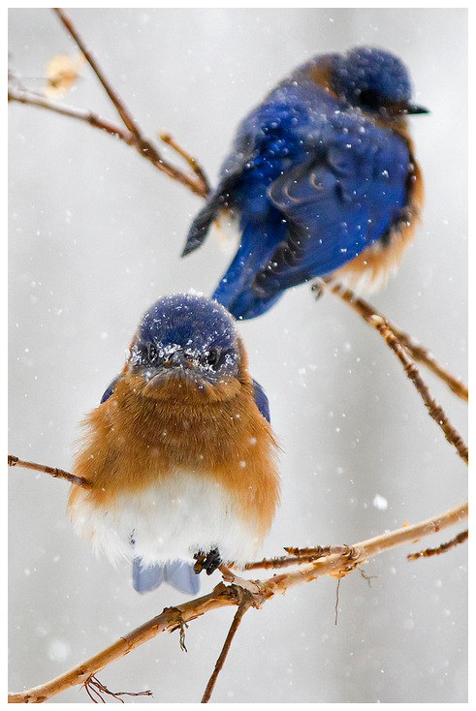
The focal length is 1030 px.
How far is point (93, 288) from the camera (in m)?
0.457
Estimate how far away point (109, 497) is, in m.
0.399
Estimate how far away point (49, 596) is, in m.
0.451
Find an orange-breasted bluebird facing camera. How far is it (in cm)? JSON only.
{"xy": [178, 450], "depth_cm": 40.3}
